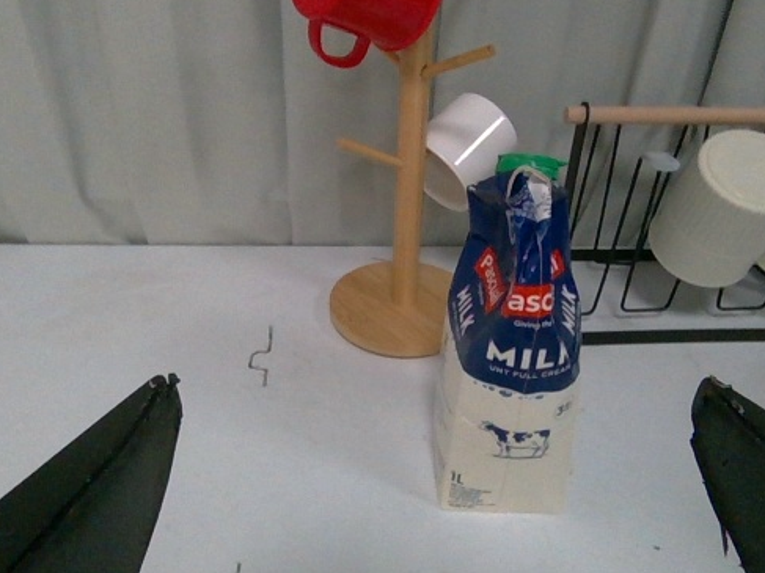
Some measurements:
Say whether the arm needs to shift left or right to align with the milk.
1. left
2. right
-> 2
Depth reading at the milk?
1. 51cm
2. 29cm
-> 2
